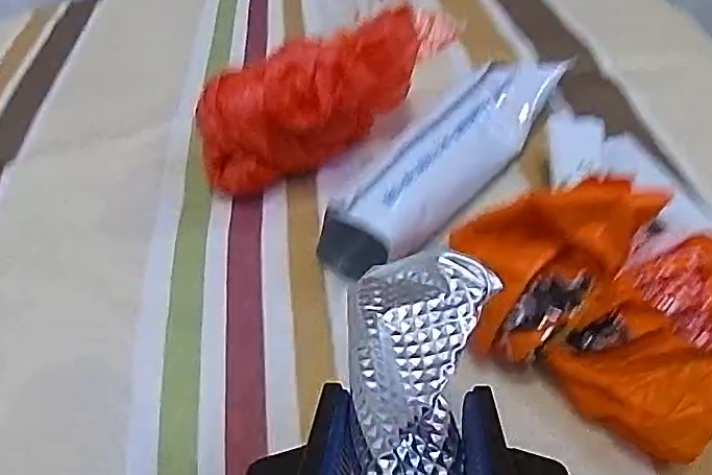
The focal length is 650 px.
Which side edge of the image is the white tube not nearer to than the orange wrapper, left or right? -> Right
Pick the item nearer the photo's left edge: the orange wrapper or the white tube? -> The white tube
